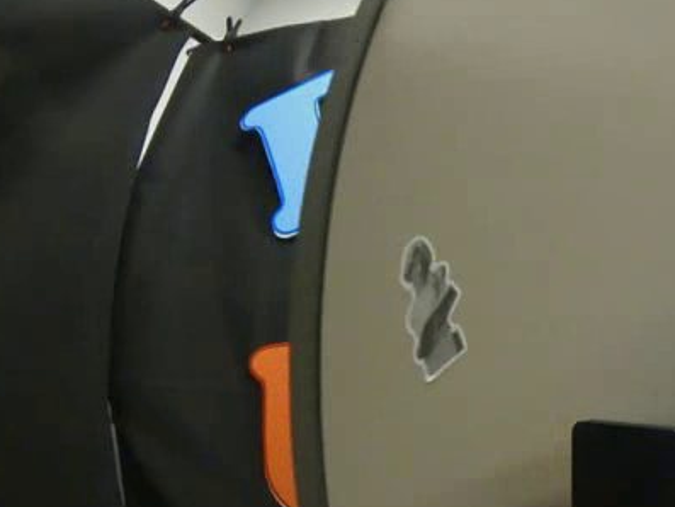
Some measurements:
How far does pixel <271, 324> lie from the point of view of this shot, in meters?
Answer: 0.822
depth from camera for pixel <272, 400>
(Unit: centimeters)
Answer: 78.3
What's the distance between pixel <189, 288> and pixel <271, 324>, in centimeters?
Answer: 17.0
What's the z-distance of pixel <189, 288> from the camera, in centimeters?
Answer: 88.1
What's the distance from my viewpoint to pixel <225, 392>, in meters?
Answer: 0.810
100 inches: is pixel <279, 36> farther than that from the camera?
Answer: No
